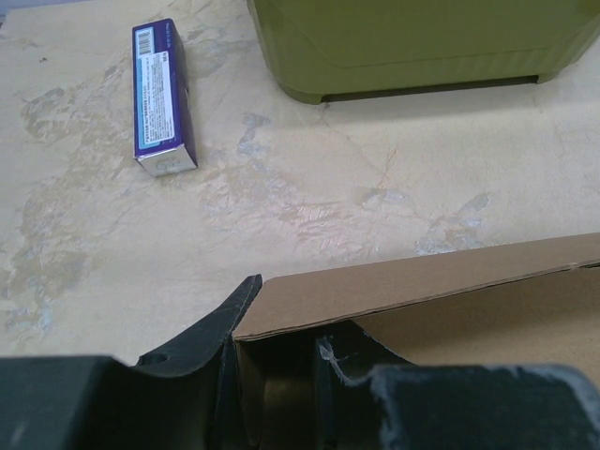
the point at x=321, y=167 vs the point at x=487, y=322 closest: point at x=487, y=322
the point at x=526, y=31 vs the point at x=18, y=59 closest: point at x=526, y=31
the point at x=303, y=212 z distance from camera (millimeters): 352
